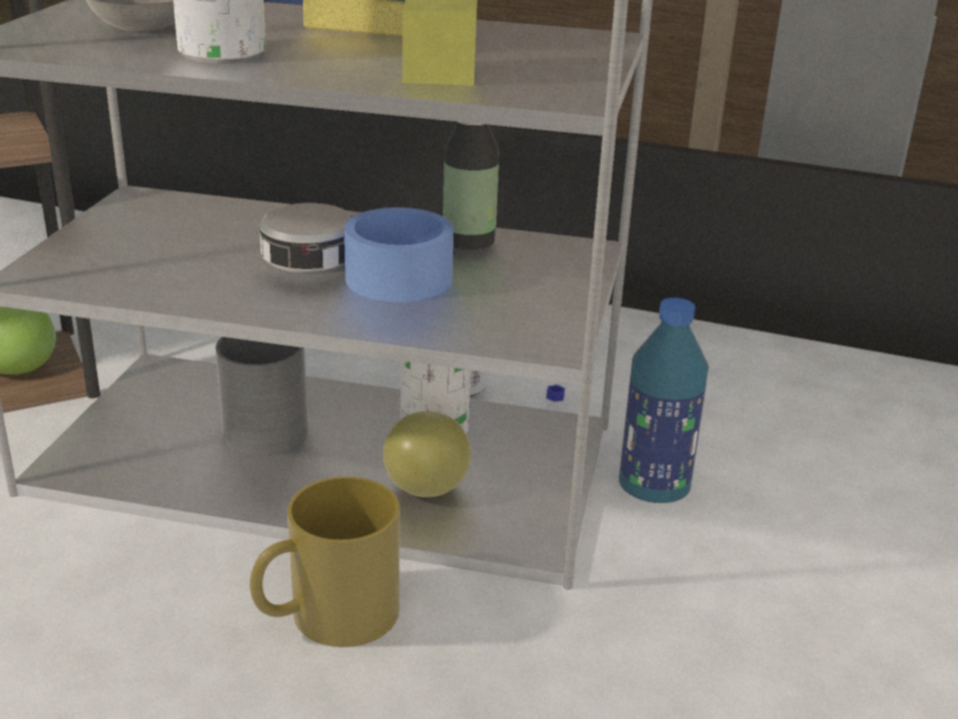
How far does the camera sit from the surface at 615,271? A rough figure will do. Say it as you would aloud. forty-one inches
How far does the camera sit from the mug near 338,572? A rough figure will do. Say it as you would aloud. thirty-four inches
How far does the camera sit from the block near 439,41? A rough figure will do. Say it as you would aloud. thirty-two inches
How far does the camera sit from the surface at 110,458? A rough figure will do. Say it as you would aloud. forty-three inches
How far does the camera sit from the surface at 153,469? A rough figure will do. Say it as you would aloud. forty-two inches
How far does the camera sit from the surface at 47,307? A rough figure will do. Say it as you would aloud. thirty-seven inches
